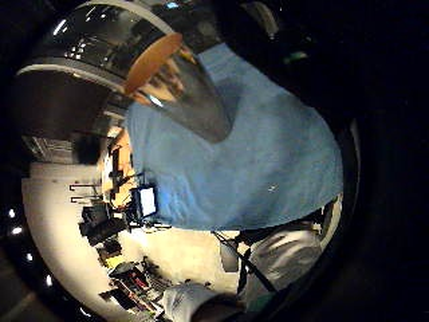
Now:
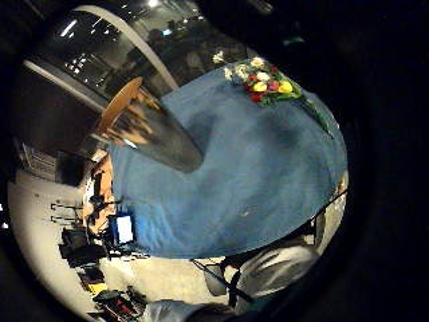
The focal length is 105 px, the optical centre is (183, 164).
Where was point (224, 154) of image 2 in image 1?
[253, 125]
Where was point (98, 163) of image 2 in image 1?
[114, 138]
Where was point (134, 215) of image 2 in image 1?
[157, 187]
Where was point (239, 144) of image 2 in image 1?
[268, 115]
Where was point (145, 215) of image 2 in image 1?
[168, 186]
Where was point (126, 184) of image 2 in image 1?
[147, 156]
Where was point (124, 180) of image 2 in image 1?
[144, 151]
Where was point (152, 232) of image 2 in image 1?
[175, 204]
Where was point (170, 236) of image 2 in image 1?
[194, 207]
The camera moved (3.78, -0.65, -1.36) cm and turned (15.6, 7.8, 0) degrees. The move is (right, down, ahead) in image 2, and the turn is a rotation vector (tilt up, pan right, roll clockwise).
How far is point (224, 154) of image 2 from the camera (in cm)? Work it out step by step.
Match in image 1: (253, 125)
Lens distortion: too large to triangulate
Depth ≈ 32.3 cm
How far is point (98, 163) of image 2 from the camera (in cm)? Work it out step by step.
Match in image 1: (114, 138)
Lens distortion: too large to triangulate
Depth ≈ 59.1 cm
